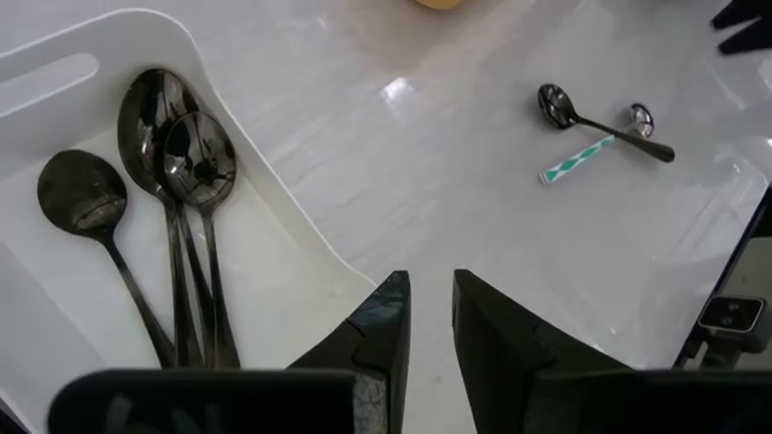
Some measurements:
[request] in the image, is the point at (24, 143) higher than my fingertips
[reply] Yes.
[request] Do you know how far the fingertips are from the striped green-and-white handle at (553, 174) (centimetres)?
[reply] It's 28.0 centimetres.
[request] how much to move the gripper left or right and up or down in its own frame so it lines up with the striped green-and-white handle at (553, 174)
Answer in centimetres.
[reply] Go 13.5 centimetres right and 2.4 centimetres down.
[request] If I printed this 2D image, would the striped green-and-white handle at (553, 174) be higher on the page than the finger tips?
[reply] Yes.
